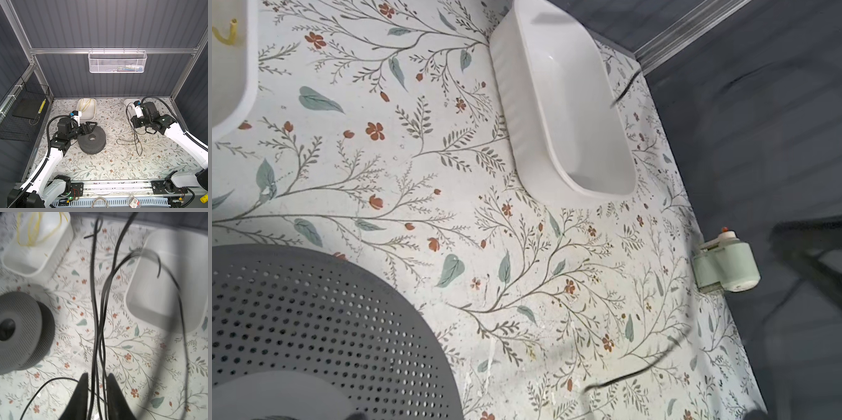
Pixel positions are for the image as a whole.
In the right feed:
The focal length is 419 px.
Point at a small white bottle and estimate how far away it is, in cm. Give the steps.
Pixel: (725, 268)
Opposite edges: (693, 274), (752, 254)
Size in pixels = √((752 - 693)² + (274 - 254)²) = 62 px
Real size ≈ 9.3 cm
Distance from the camera = focal length × real size / size in pixels = 419 × 9.3 / 62 = 62.9 cm
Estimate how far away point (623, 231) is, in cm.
57.9
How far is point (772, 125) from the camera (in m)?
0.759
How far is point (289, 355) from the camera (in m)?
0.193
